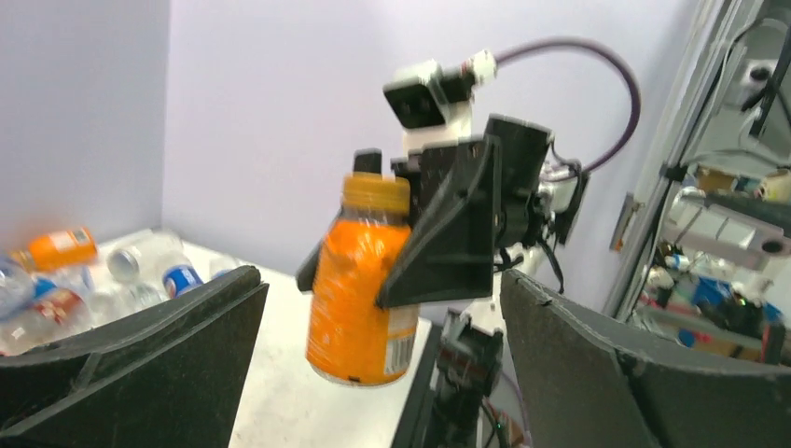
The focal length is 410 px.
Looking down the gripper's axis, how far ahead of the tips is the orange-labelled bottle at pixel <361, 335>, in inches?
Something like 0.4 inches.

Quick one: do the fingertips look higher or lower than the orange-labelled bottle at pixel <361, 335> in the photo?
In the photo, the fingertips appear higher than the orange-labelled bottle at pixel <361, 335>.

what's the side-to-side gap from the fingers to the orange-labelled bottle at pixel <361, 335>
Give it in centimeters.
Something like 1.2 centimeters left.

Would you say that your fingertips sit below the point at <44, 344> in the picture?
No.

